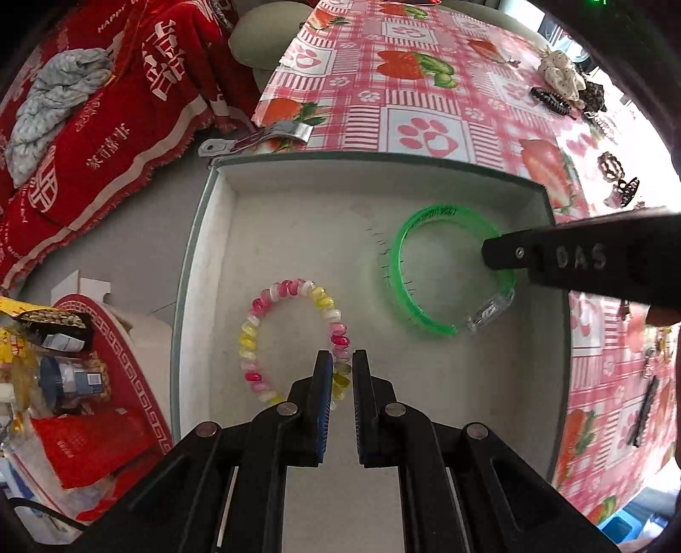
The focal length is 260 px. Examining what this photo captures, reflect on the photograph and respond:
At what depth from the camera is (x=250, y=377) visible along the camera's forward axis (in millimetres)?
128

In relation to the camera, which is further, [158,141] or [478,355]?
[158,141]

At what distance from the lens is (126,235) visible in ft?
2.470

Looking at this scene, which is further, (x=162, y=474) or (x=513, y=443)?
(x=513, y=443)

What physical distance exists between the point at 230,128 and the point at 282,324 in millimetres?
837

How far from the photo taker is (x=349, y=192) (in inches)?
5.98

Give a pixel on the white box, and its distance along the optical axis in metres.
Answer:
[297,221], 0.151 metres

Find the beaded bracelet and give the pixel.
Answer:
(293,337)

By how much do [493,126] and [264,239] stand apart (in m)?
0.216

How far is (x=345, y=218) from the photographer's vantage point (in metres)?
0.150

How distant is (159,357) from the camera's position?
0.415m

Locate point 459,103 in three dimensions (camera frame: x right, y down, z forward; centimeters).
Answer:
(10.6, -17.2, 17.8)

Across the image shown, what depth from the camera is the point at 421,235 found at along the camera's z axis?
0.143 meters

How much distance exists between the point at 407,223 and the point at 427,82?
0.581 ft

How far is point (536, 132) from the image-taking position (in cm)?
17.2

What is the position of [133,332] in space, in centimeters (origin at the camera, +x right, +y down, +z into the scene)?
(-42.2, 8.3, 40.0)

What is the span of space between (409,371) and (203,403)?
118mm

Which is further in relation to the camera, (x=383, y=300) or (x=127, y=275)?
(x=127, y=275)

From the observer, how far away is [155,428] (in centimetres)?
31.5
